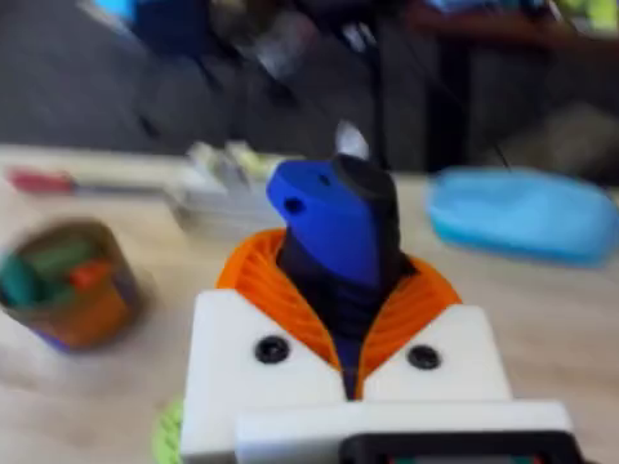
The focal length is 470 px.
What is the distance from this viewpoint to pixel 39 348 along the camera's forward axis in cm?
59.6

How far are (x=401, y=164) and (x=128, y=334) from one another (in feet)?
5.85

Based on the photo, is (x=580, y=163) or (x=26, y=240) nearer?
(x=26, y=240)

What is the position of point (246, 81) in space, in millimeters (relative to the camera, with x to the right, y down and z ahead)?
(-372, -903, 2850)

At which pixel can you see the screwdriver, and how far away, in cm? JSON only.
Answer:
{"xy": [335, 232], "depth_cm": 16.7}

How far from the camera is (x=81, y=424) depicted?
0.52 meters

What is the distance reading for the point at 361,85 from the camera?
2.70 meters

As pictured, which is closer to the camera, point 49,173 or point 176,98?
point 49,173

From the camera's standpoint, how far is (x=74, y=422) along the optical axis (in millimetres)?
524

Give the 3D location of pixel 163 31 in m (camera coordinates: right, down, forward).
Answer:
(-0.613, -0.846, 2.020)

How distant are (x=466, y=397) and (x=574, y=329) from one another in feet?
1.58

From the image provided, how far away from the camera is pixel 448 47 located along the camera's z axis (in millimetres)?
1426

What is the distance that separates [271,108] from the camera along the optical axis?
2.62 metres

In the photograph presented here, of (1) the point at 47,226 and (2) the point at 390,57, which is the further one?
(2) the point at 390,57

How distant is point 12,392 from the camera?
0.56 m

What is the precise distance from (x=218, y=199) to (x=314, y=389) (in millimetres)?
576

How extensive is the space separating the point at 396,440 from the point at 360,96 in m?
2.67

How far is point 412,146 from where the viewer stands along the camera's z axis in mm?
2276
